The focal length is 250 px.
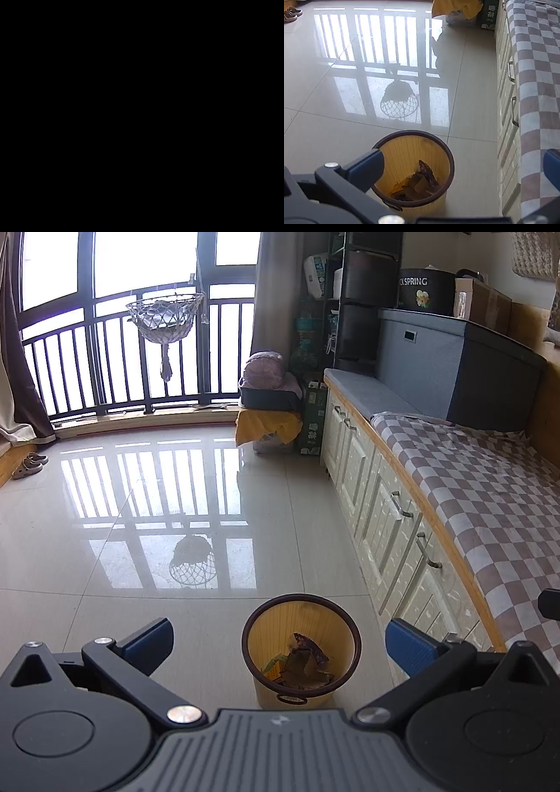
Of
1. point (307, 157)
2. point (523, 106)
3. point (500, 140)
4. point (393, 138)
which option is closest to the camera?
point (523, 106)

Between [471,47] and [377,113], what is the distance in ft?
2.60

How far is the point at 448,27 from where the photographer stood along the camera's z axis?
179.8 centimetres

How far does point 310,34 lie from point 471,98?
57.14 inches

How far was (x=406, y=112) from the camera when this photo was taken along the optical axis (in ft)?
3.91

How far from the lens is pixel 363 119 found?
1172 mm

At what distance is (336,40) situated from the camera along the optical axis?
5.639 feet

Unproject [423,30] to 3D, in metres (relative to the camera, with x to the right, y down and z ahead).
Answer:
(0.005, -0.608, 1.769)

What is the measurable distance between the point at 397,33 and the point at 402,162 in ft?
3.89

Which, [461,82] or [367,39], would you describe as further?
[367,39]

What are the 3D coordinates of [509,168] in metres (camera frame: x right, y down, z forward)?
(0.234, 0.160, 0.633)

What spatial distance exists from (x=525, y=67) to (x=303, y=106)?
115.6 cm

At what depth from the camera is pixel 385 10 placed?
206.5cm

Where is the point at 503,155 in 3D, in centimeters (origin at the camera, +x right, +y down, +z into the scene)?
(25.9, 14.4, 76.0)

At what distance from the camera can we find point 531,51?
530mm

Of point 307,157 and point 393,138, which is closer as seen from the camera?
point 393,138

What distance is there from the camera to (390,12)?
79.60 inches

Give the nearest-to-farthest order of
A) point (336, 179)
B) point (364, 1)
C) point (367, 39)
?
point (336, 179) → point (367, 39) → point (364, 1)

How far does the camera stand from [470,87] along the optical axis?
129.5cm

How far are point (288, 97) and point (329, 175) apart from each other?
1436mm

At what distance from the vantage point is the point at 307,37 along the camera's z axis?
1805 millimetres

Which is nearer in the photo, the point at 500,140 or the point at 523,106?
the point at 523,106

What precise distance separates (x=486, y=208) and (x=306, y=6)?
259.0 centimetres
